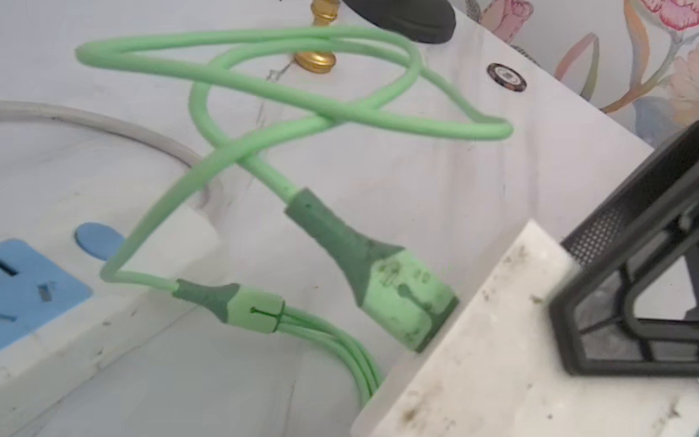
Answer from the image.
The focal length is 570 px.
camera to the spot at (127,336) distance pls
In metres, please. 0.231 metres.
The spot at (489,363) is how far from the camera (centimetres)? 9.6 centimetres.
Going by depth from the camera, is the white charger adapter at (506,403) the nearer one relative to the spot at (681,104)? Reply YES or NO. YES.
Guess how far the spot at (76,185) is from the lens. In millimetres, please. 296 millimetres.
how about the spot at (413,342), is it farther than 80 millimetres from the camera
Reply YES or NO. YES.
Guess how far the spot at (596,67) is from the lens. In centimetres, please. 62.3 centimetres.
